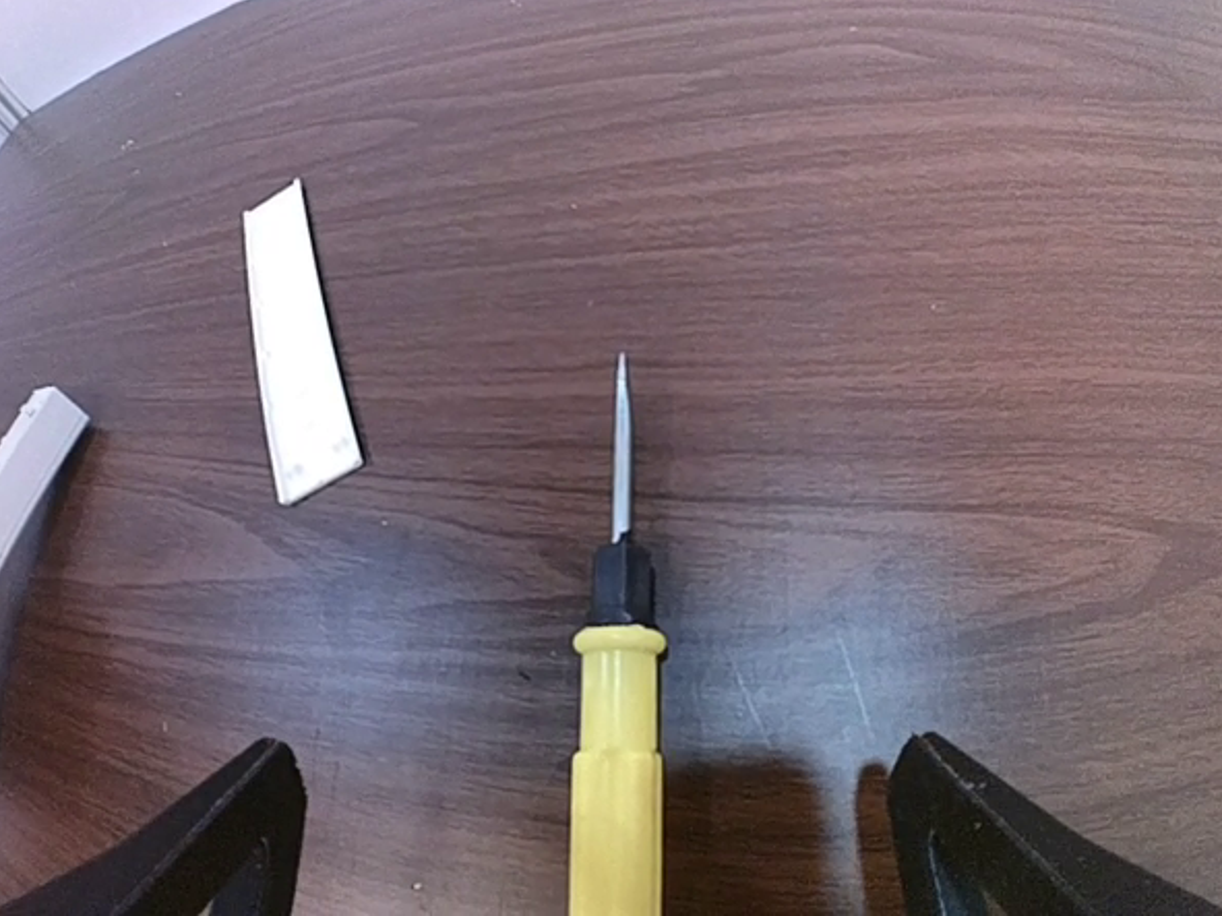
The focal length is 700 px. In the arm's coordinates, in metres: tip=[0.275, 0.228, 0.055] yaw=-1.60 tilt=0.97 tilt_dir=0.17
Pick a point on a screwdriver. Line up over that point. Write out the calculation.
Screwdriver: pixel (615, 852)
Going straight down, the gripper lands at: (650, 787)
Offset right in the image ≈ -0.007 m
Offset up in the image ≈ -0.013 m
Image right, in the arm's axes = (cos(yaw), sin(yaw)) = (cos(-1.60), sin(-1.60)) = (-0.029, -1.000)
Image up, in the arm's axes = (-sin(yaw), cos(yaw)) = (1.000, -0.029)
Move = offset right × image right + offset up × image up = -0.007 × (-0.029, -1.000) + (-0.013) × (1.000, -0.029) = (-0.013, 0.007) m
New position = tip + move = (0.275, 0.228) + (-0.013, 0.007) = (0.262, 0.235) m
Distance to move = √((-0.013)² + 0.007²) = 0.015 m
Lined up before moving (within 0.02 m)? 0.015 < 0.02, so yes
